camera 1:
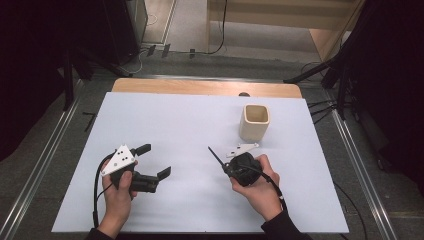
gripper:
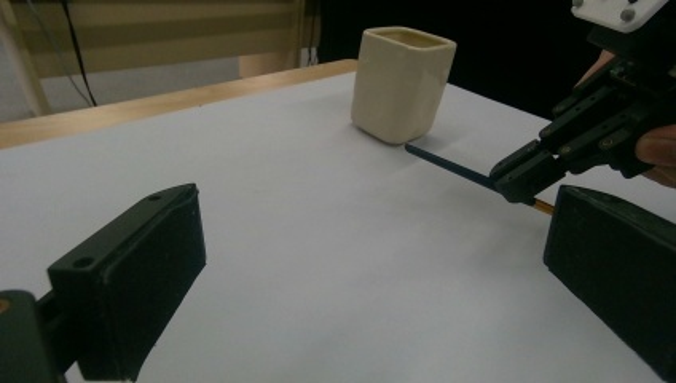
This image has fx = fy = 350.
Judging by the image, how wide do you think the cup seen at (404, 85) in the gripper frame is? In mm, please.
97 mm
